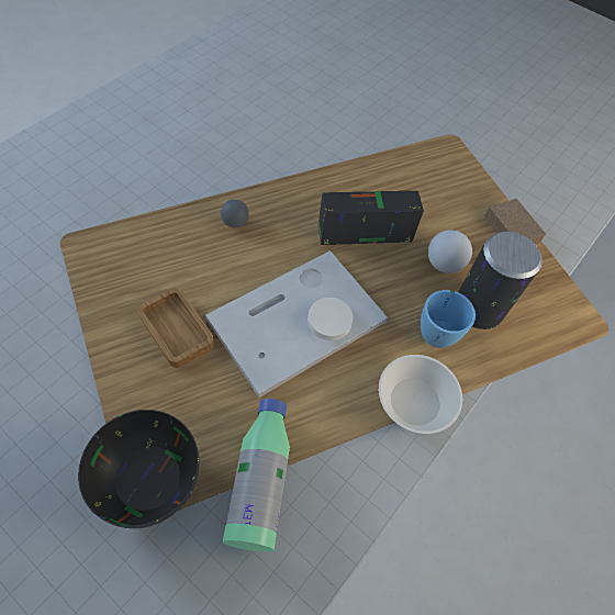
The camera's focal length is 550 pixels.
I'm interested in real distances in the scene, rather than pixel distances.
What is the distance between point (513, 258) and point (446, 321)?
roughly 0.126 m
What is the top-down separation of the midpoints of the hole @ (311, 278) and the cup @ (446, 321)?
roughly 0.175 m
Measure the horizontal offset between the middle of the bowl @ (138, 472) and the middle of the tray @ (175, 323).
roughly 0.180 m
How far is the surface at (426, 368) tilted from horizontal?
roughly 58°
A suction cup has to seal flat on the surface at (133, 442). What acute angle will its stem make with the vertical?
roughly 45°
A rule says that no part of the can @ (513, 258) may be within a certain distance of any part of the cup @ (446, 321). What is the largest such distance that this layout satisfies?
roughly 0.007 m
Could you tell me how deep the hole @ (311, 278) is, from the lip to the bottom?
roughly 0.004 m
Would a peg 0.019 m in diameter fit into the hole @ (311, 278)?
yes
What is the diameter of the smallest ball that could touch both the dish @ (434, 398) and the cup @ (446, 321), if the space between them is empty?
roughly 0.025 m
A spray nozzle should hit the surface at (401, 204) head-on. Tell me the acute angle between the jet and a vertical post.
roughly 1°
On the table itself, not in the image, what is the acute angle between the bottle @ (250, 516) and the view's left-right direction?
roughly 82°
